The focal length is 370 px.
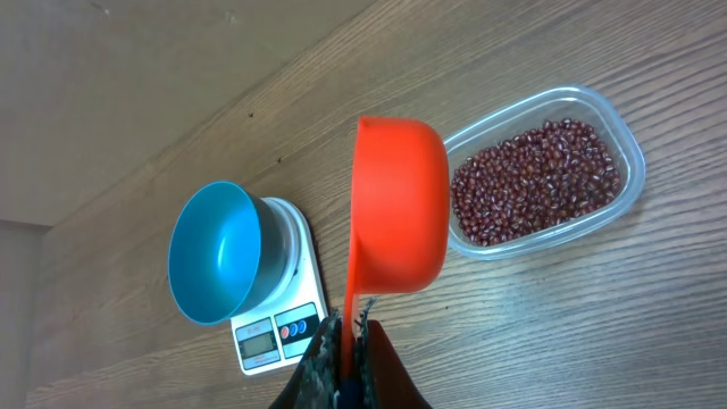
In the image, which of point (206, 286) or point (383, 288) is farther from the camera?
point (206, 286)

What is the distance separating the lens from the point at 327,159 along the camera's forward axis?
0.500 meters

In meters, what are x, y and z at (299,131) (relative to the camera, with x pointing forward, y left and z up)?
(0.540, 0.089, 0.105)

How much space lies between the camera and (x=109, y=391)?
0.657m

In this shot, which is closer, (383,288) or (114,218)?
(383,288)

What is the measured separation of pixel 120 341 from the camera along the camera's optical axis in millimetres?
669

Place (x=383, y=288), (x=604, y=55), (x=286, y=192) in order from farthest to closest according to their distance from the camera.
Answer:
(x=286, y=192) → (x=604, y=55) → (x=383, y=288)

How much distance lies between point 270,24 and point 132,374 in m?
0.620

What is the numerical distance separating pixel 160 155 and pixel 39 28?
30.3 centimetres

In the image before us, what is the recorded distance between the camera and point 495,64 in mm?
404

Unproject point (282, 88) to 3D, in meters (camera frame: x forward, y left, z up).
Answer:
(0.578, 0.123, 0.180)

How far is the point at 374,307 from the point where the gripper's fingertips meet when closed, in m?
0.338

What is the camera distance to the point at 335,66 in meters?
0.527

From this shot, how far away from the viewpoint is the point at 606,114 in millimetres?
276

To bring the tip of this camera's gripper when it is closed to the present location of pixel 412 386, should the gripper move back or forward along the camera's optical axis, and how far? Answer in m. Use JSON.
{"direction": "back", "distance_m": 0.033}

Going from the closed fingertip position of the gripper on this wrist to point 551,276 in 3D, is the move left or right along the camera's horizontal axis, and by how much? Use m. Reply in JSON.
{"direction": "right", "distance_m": 0.175}

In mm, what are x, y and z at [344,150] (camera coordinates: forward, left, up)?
(488, 21, 69)

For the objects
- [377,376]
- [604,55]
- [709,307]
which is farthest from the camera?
[604,55]

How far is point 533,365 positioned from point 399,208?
0.313 m

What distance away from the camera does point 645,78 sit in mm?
328

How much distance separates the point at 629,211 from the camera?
1.031ft

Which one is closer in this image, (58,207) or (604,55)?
(604,55)

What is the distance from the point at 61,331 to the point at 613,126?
104.0 cm

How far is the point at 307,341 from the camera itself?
43.9 centimetres

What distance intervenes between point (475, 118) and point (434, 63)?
9.4 cm

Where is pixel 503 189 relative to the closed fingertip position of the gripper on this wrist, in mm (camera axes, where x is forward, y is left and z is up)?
(239, -130, 47)

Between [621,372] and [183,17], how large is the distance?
0.607 m
